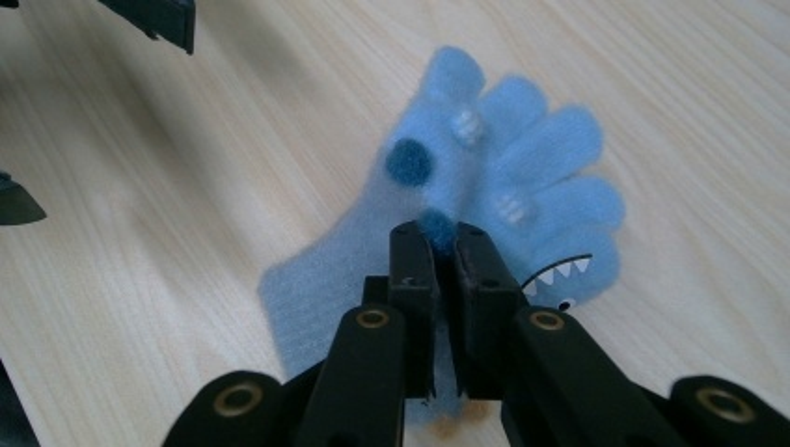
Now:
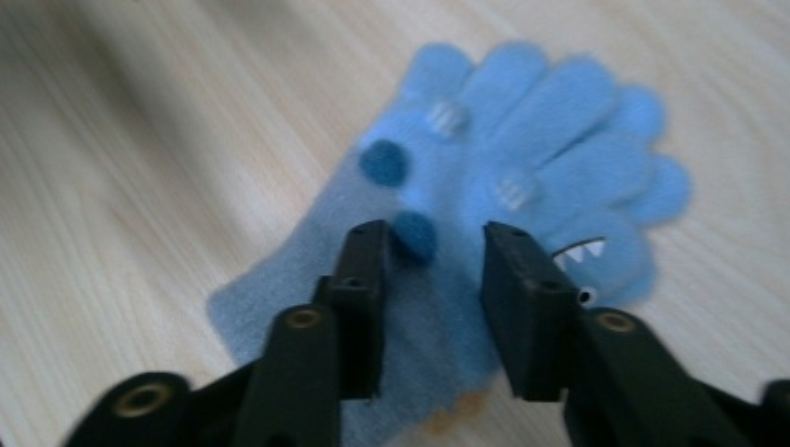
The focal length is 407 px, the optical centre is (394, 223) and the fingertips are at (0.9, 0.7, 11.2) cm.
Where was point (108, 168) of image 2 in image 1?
[137, 183]
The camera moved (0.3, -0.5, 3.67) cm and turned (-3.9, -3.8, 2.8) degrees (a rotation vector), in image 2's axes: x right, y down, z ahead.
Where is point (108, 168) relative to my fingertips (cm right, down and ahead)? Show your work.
In image 1: (137, 183)
Lens distortion: small
With the camera's turn undone = (137, 183) rotated by (3.9, 3.8, -2.8) degrees = (169, 169)
Shift in x = 169 − 108 = 61 px
Pixels from centre = 169 − 394 = -225 px
Depth = (focal length × move right − pixels from centre × move ahead) ÷ shift = (407 × 0.3 − (-225) × 3.67) ÷ 61 = (122.1 − (-825.75)) ÷ 61 = 947.85 ÷ 61 = 15.5 cm
Right of the camera = (x − centre x) × depth ÷ focal length = (108 − 394) × 15.5 ÷ 407 = -10.9 cm
Down from the camera = (y − centre y) × depth ÷ focal length = (168 − 223) × 15.5 ÷ 407 = -2.1 cm
Offset = (right, down, depth) − fingertips = (-10.9, -2.1, 15.5) − (0.9, 0.7, 11.2) = (-11.8, -2.8, 4.3) cm
Would the fingertips close on that exact spot? no
